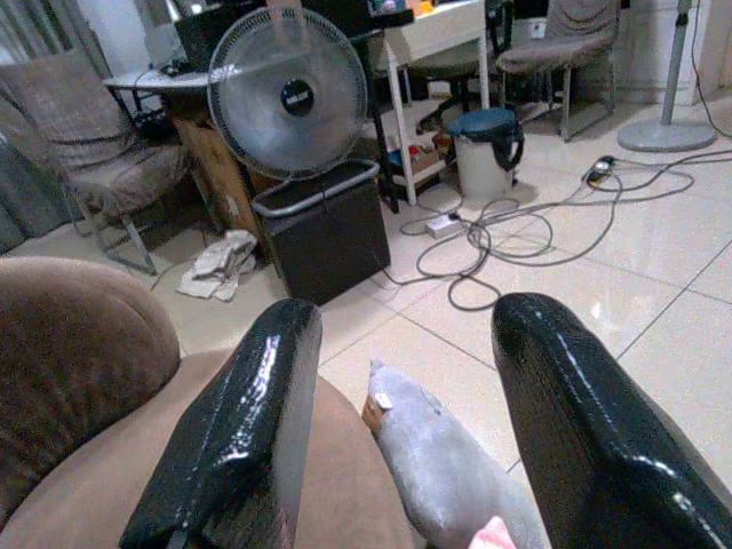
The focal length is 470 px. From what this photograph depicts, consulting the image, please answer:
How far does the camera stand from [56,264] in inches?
26.97

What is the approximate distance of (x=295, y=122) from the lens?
129.5 cm

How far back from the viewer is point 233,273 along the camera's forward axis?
1677mm

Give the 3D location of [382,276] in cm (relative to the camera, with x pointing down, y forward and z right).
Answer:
(0.8, 153.4, 4.1)

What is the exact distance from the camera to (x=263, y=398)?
0.07 meters

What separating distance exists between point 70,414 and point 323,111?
975 millimetres

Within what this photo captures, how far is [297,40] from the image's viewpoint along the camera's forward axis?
1.25 meters

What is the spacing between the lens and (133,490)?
58.4 cm

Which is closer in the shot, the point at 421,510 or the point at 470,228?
the point at 421,510

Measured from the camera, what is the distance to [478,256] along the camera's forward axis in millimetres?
1516

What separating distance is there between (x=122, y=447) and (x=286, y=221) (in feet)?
2.54

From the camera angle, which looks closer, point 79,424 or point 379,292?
point 79,424

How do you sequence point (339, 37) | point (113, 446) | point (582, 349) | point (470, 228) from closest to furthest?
point (582, 349) → point (113, 446) → point (339, 37) → point (470, 228)

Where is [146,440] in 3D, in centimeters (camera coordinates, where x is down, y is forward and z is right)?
(23.5, 65.6, -31.4)

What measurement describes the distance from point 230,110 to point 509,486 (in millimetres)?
1091

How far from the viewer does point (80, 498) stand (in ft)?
1.97

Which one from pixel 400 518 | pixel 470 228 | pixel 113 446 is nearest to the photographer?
pixel 400 518

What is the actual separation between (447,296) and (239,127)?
0.75 m

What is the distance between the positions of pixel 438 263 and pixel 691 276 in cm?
69.8

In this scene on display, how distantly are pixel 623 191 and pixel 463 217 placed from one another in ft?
1.89

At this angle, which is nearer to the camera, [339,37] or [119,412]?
[119,412]

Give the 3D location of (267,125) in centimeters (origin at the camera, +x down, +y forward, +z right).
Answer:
(-40.5, 127.0, -28.0)

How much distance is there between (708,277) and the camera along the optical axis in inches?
48.71
